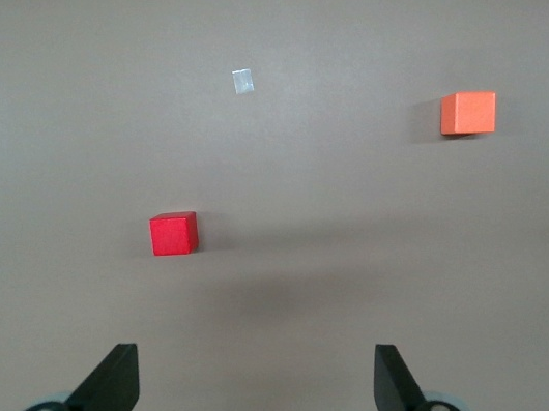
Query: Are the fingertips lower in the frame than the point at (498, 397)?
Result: No.
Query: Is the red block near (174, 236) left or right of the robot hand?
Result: Left, that's it.
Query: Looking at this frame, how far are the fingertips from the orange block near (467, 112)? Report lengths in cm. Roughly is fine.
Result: 43 cm in a straight line.
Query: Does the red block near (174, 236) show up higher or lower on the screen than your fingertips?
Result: In the picture, the red block near (174, 236) appears higher than the fingertips.
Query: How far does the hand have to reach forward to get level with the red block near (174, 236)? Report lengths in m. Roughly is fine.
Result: 0.34 m in the pointing direction.
